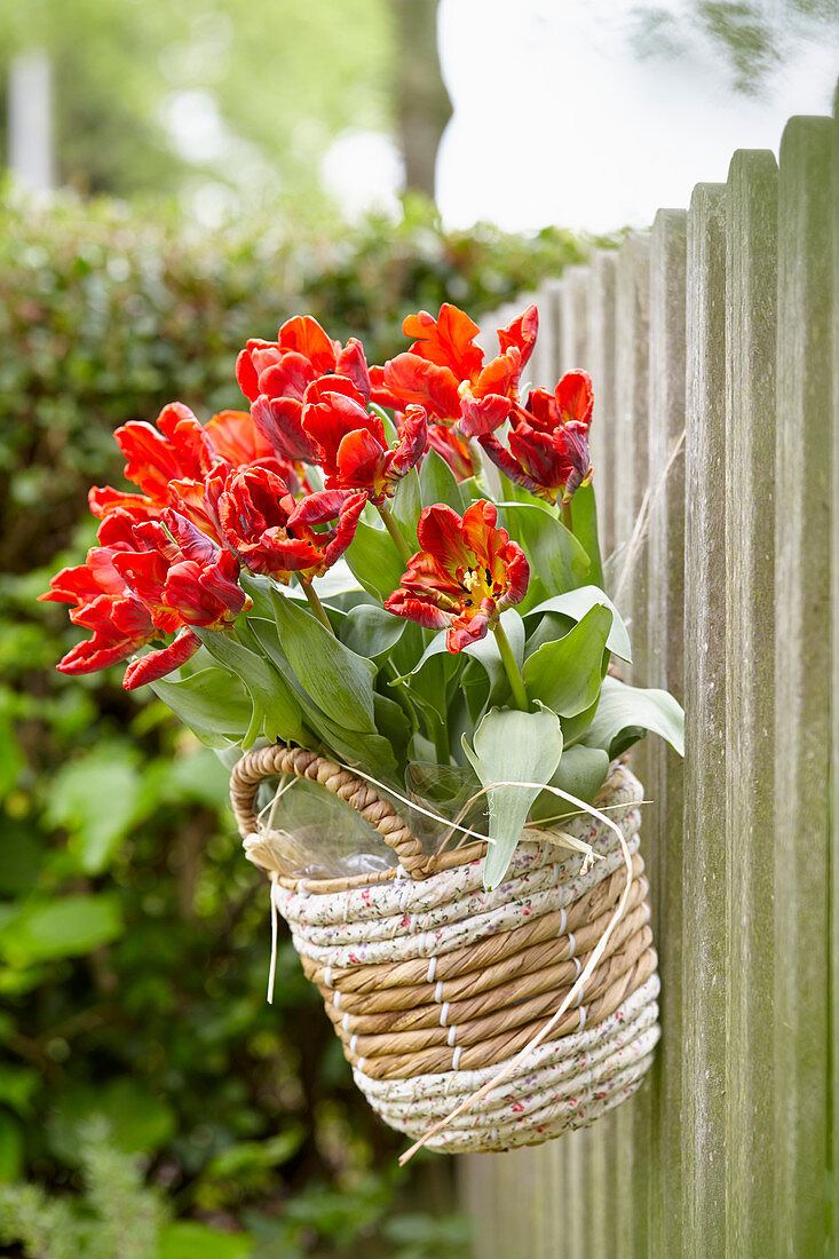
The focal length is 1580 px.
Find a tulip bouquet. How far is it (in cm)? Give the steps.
Position in the image: (374, 571)
Opposite edges: (92, 491), (677, 707)
Size in the image = √((677 − 92)² + (707 − 491)²) = 624 px
Real size ≈ 34.6 cm
Distance = focal length × real size ÷ size in the image = 1580 × 34.6 ÷ 624 = 87.6 cm
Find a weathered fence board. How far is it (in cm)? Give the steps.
Position in the image: (603, 382)
Opposite edges: (601, 250), (606, 554)
Size in the image = √((606 − 601)² + (554 − 250)²) = 304 px
Real size ≈ 23.6 cm
Distance = focal length × real size ÷ size in the image = 1580 × 23.6 ÷ 304 = 122.7 cm
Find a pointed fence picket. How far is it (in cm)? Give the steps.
Position in the image: (752, 713)
Opposite edges: (699, 1250), (735, 158)
Size in the image = √((735 − 699)² + (1250 − 158)²) = 1093 px
Real size ≈ 63.2 cm
Distance = focal length × real size ÷ size in the image = 1580 × 63.2 ÷ 1093 = 91.4 cm
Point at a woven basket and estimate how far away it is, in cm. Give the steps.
Position in the image: (473, 967)
Opposite edges: (230, 797), (642, 1073)
Size in the image = √((642 − 230)² + (1073 − 797)²) = 496 px
Real size ≈ 28.2 cm
Distance = focal length × real size ÷ size in the image = 1580 × 28.2 ÷ 496 = 89.8 cm
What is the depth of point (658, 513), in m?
1.037
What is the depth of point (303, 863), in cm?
95.0
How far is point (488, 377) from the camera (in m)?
0.858
